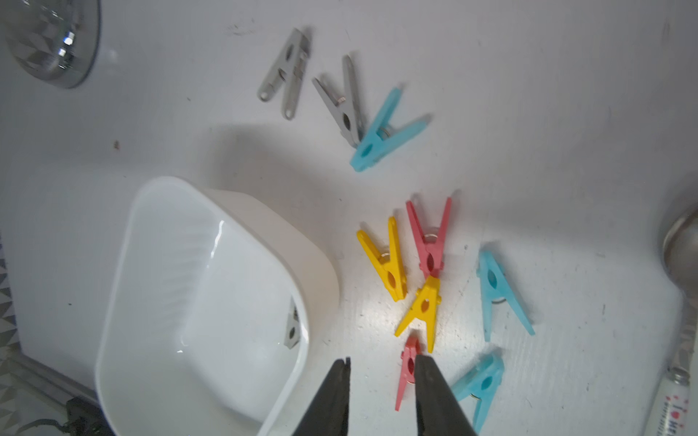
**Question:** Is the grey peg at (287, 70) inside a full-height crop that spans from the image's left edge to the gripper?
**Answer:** Yes

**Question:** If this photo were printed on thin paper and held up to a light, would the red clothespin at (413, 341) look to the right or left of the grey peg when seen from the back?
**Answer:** Left

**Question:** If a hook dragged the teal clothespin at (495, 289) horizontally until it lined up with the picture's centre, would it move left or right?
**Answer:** Left

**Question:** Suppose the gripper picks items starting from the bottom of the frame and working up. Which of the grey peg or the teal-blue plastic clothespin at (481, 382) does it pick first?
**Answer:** The teal-blue plastic clothespin

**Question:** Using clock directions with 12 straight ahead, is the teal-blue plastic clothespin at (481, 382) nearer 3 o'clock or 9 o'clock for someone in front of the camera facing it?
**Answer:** 9 o'clock

